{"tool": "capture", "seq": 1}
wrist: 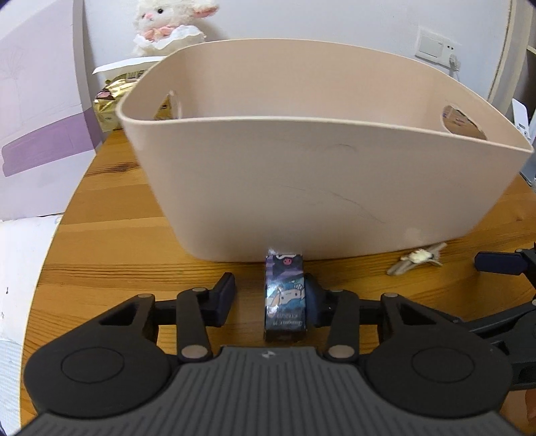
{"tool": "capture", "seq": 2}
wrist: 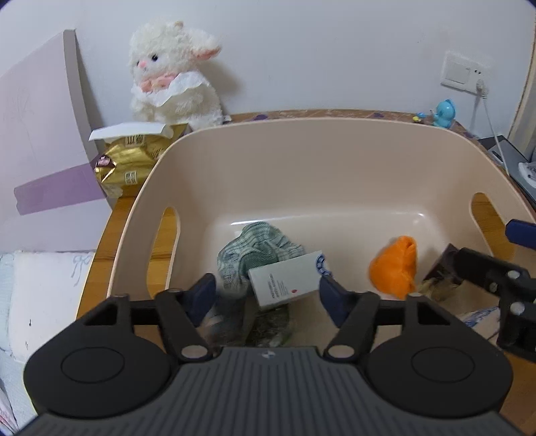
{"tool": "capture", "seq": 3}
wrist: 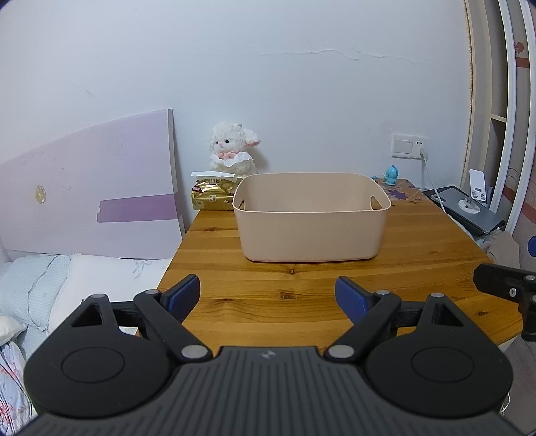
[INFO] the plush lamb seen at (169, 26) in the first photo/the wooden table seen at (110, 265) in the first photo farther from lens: the plush lamb
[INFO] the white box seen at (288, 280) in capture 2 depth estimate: 0.172 metres
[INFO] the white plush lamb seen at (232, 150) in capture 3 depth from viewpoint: 0.714 metres
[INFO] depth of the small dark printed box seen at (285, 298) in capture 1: 0.124 metres
